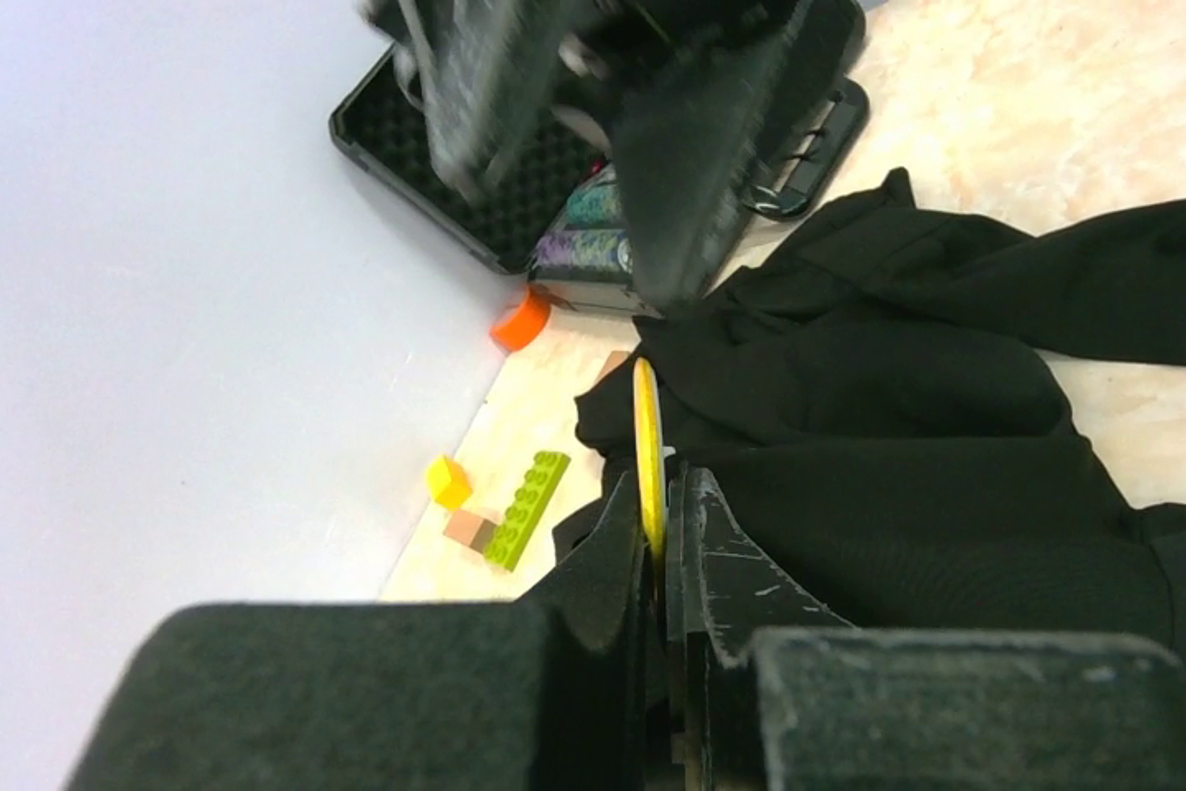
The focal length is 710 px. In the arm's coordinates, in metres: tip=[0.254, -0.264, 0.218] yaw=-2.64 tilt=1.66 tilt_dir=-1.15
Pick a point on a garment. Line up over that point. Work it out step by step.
Garment: pixel (949, 445)
Where the gripper would land: (1028, 760)
Error right in the image ~ 0.025 m (as if seen from straight overhead; perspective puts the point's pixel left of the landing spot)
Error up in the image ~ 0.100 m
Image right, in the arm's axes = (cos(yaw), sin(yaw)) = (cos(-2.64), sin(-2.64)) = (-0.877, -0.481)
Image up, in the arm's axes = (-sin(yaw), cos(yaw)) = (0.481, -0.877)
Move = error right * image right + error up * image up = 0.025 * (-0.877, -0.481) + 0.100 * (0.481, -0.877) = (0.026, -0.100) m
Goal = tip + move = (0.254, -0.264) + (0.026, -0.100) = (0.280, -0.364) m
Length of the move = sqrt(0.026**2 + (-0.100)**2) = 0.103 m
Lined up already (within 0.02 m)? 0.103 >= 0.02, so no
